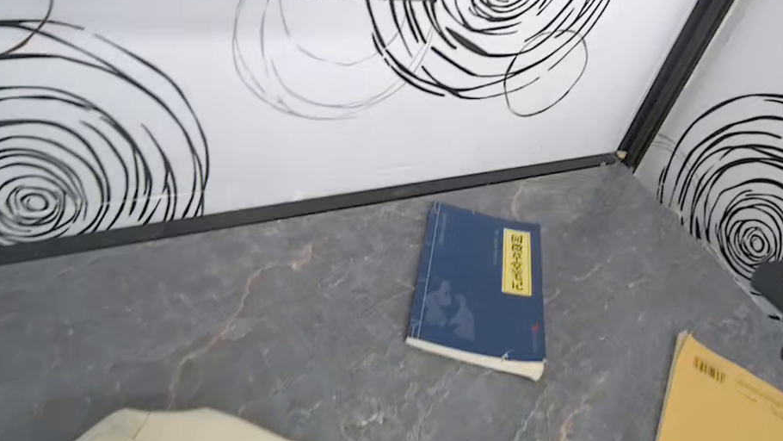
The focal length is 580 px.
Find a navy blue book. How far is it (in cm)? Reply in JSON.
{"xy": [474, 313], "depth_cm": 56.3}
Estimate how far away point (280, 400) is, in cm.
46.5
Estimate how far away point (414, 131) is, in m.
0.684
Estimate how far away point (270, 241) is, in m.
0.579
